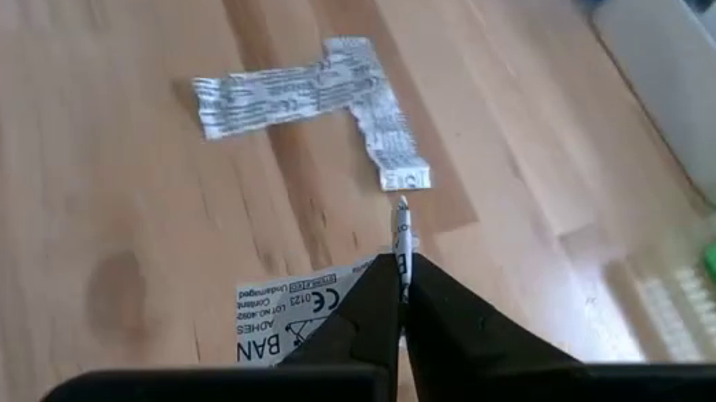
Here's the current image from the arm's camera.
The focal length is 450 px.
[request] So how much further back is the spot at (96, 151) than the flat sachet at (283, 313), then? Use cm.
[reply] 4.3cm
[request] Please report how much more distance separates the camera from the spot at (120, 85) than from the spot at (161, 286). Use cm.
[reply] 2.2cm
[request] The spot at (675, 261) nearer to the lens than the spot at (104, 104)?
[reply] nope
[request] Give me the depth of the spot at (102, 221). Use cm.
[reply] 14.8cm
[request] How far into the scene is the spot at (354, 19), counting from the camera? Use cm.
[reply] 23.6cm
